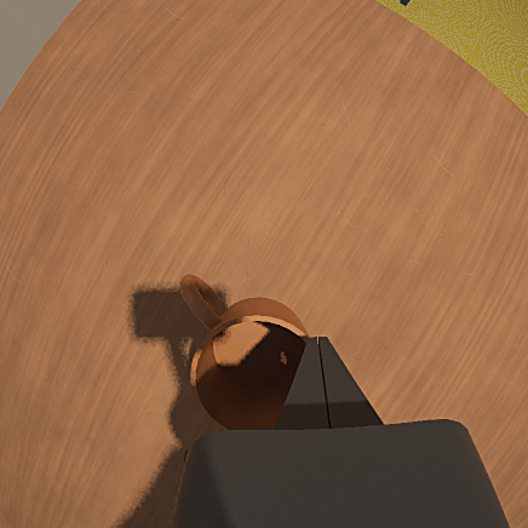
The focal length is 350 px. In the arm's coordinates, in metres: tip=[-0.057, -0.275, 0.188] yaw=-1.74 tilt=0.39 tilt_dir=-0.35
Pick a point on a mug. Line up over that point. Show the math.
Mug: at (242, 357)
Going straight down, the gripper lands at: (298, 314)
Gap right in the image ≈ -0.045 m
Gap up in the image ≈ -0.033 m
Image right, in the arm's axes = (cos(yaw), sin(yaw)) = (cos(-1.74), sin(-1.74)) = (-0.168, -0.986)
Image up, in the arm's axes = (-sin(yaw), cos(yaw)) = (0.986, -0.168)
Move = gap right · image right + gap up · image up = -0.045 · (-0.168, -0.986) + (-0.033) · (0.986, -0.168) = (-0.025, 0.050) m
Target = tip + move = (-0.057, -0.275) + (-0.025, 0.050) = (-0.082, -0.225) m
Length of the move = √((-0.025)² + 0.050²) = 0.056 m
Lined up before moving (within 0.02 m)? 0.056 ≥ 0.02, so no
